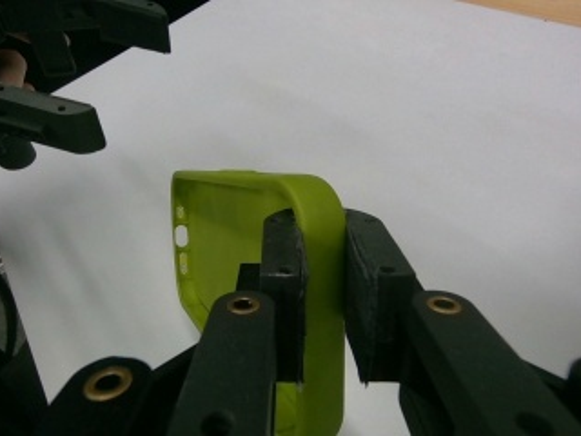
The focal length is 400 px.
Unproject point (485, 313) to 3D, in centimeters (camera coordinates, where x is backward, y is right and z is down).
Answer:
(-21.7, 10.7, 5.2)

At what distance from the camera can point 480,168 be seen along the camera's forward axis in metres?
0.278

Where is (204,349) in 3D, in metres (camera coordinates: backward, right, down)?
(-0.057, -0.013, 0.019)

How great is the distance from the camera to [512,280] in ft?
0.737

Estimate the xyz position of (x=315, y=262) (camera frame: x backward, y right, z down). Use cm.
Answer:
(-8.8, 0.5, 1.0)

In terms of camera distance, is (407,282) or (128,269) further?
(128,269)

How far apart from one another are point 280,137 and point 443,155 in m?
0.136

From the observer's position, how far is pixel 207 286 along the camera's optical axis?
0.206 m

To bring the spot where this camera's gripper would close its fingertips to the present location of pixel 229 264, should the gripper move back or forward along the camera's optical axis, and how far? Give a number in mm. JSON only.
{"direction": "forward", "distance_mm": 61}

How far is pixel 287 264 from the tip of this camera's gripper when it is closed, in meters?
0.037

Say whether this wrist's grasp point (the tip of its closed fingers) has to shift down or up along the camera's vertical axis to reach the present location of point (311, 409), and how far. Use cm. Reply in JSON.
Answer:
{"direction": "down", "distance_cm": 3.8}

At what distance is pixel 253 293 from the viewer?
72 mm

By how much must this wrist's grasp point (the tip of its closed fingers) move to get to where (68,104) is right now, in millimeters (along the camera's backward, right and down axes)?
(-43, -96, -52)

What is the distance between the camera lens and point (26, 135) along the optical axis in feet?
0.526

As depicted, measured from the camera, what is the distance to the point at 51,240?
32.9cm

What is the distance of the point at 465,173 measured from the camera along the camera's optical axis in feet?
0.912

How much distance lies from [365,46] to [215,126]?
175 millimetres

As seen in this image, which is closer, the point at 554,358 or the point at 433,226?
the point at 554,358

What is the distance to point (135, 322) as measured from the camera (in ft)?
0.863

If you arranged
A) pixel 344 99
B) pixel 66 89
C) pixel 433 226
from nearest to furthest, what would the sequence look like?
pixel 433 226 → pixel 344 99 → pixel 66 89

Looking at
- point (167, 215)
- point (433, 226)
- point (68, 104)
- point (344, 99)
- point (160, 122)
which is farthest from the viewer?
point (160, 122)

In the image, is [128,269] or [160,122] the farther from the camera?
[160,122]

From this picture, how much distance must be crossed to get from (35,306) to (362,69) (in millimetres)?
344

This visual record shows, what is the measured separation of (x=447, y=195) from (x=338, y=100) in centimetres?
14.2

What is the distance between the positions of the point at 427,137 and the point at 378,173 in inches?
2.04

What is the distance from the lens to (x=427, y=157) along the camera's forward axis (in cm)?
29.4

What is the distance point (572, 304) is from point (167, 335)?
23.4 centimetres
